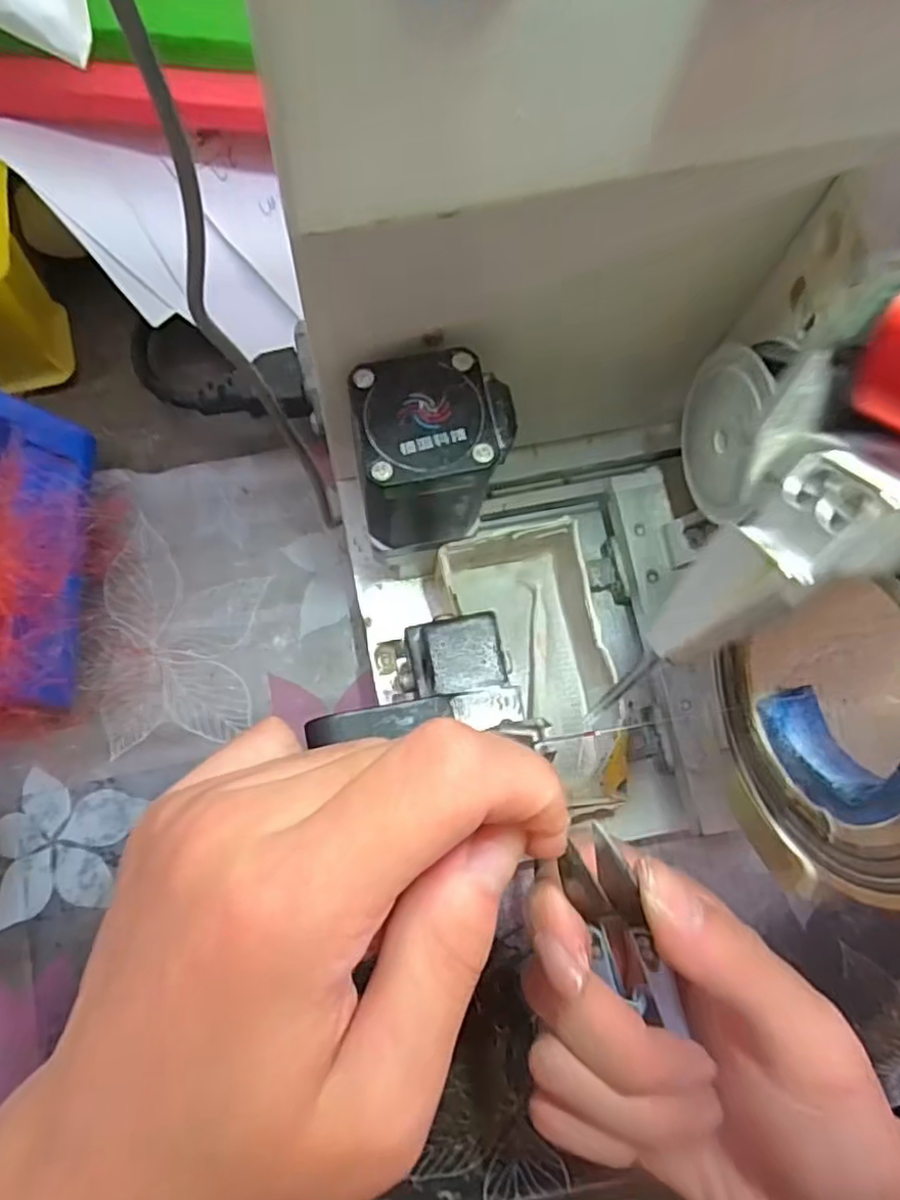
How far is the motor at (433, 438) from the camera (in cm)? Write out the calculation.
Endpoints: (433, 347), (432, 550)
True size ≈ 6.9 cm
Size in the image = √((433 − 432)² + (550 − 347)²) = 203 px
Focal length ≈ 680 px
Depth = focal length × true size / size in the image = 680 × 6.9 / 203 = 23.1 cm
